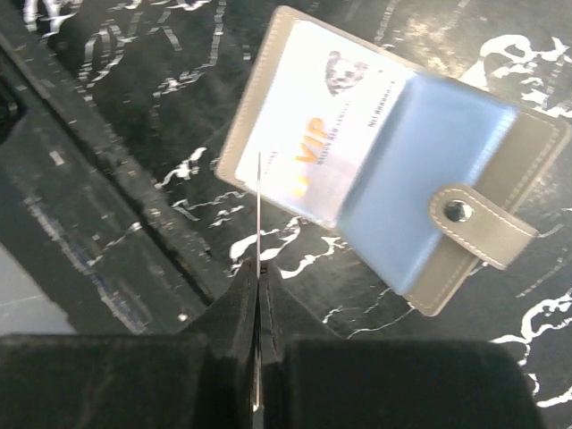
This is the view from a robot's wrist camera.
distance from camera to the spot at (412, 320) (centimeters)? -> 25.2 cm.
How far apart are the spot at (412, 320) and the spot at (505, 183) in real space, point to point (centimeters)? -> 12.0 cm.
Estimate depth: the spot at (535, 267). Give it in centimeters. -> 22.7 cm.
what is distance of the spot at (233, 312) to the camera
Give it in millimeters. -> 92 mm.
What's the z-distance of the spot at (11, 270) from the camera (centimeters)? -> 31.3 cm.
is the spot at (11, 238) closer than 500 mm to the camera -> Yes.
